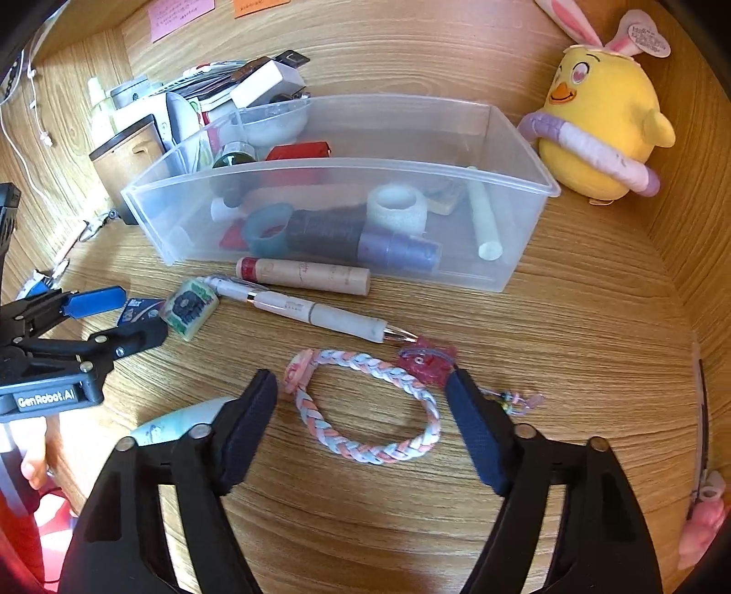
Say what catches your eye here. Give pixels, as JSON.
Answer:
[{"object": "clear bin", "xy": [526, 237]}]

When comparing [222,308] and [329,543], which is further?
[222,308]

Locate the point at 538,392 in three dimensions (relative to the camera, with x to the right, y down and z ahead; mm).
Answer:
(87, 43, 113)

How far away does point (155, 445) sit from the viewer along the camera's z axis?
6.1 centimetres

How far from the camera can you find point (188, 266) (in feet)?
0.628

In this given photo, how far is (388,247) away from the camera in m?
0.143

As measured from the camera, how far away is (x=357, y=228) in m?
0.136

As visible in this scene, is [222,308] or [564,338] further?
[222,308]

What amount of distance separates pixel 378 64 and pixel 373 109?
0.141 meters

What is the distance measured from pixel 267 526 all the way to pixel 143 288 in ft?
0.657

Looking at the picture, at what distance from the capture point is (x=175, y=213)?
14.7cm

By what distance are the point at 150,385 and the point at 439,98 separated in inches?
11.87

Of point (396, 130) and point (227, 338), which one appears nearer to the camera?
point (227, 338)

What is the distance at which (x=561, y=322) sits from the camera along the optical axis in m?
0.134

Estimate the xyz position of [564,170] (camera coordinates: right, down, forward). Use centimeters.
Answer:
(19.1, -12.5, 19.2)

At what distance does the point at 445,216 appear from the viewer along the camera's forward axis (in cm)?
11.8

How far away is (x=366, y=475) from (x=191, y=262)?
0.194m

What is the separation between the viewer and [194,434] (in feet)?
0.215
